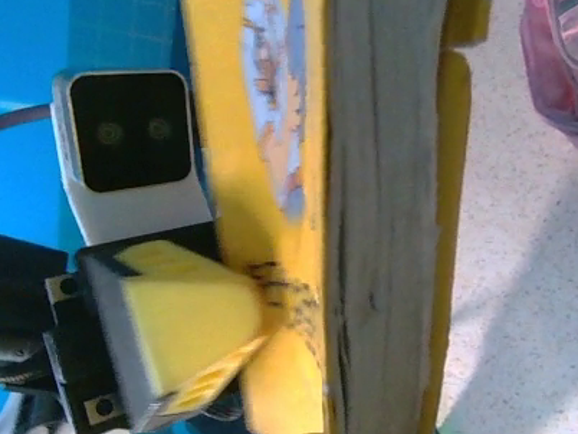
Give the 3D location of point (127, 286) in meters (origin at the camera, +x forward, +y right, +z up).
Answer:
(0.153, -0.042, -0.019)

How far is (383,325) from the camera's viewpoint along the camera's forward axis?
0.062m

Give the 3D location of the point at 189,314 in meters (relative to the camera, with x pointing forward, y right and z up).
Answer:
(0.150, -0.026, -0.025)

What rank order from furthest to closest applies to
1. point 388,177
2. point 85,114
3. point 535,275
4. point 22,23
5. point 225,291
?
point 22,23, point 535,275, point 85,114, point 225,291, point 388,177

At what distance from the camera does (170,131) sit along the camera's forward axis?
221 mm

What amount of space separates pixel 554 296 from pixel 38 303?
339mm

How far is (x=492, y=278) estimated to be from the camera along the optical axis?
482mm

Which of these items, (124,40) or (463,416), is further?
(124,40)

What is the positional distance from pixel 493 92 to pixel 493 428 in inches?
12.05

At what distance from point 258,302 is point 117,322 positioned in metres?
0.044

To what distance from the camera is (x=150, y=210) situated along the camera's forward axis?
221 mm

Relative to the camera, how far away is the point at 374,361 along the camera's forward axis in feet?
0.204

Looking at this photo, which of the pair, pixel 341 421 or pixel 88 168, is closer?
pixel 341 421

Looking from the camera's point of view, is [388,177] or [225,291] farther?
[225,291]

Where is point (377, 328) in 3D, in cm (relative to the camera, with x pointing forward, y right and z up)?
(6.2, 1.0, -1.2)

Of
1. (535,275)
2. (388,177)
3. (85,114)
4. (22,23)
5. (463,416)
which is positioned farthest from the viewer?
(22,23)

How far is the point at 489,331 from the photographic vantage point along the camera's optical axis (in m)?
0.475

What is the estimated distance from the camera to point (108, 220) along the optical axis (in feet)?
0.706

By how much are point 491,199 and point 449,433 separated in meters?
0.229

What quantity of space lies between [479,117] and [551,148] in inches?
4.87

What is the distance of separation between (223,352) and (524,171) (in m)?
0.383

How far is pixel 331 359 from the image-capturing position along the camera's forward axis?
0.059m

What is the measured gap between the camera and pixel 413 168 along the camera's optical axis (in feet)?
0.196
